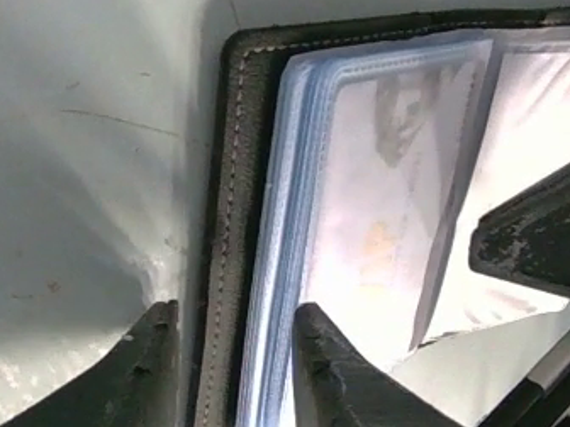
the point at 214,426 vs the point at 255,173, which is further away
The point at 214,426.

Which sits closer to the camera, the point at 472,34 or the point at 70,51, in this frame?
The point at 70,51.

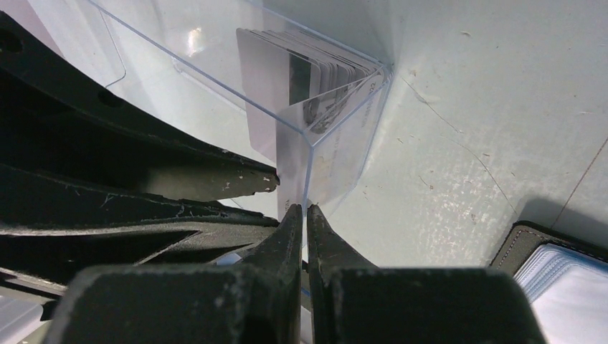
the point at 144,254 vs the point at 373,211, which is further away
The point at 373,211.

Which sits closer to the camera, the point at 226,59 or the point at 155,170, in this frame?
The point at 155,170.

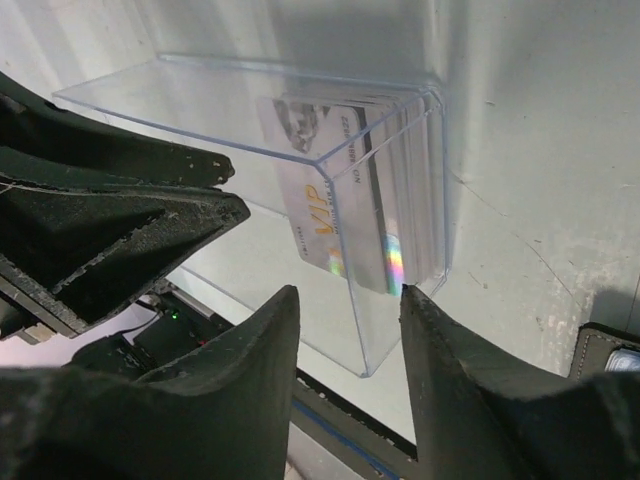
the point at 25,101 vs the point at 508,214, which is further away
The point at 25,101.

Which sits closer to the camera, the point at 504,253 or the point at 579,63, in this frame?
The point at 579,63.

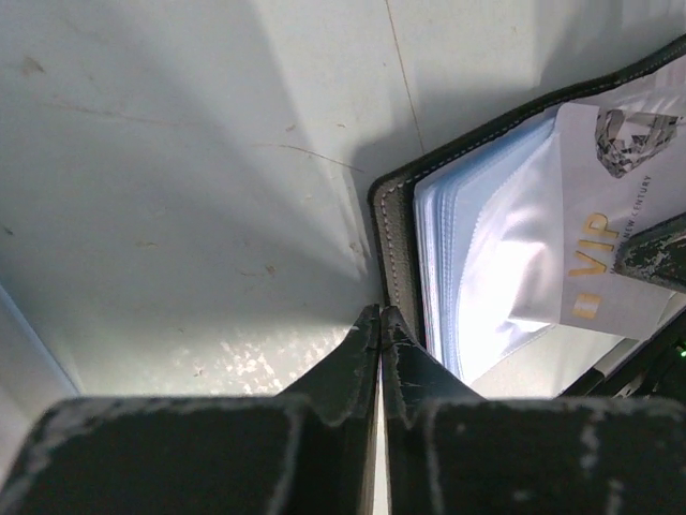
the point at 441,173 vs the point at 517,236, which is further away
The point at 517,236.

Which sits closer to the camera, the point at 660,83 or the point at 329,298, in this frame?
The point at 329,298.

